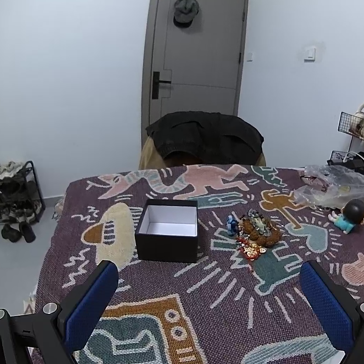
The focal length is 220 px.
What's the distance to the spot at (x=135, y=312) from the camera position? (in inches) Roughly 10.2 inches.
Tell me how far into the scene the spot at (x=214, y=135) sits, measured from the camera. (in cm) Roughly 86.8 centimeters.
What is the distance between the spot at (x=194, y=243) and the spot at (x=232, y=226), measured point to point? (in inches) Roughly 4.4 inches.
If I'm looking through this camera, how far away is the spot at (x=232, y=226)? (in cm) Roughly 41.4 centimeters.
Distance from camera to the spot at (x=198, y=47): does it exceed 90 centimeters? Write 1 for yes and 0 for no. 1
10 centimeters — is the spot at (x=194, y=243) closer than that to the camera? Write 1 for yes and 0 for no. 0
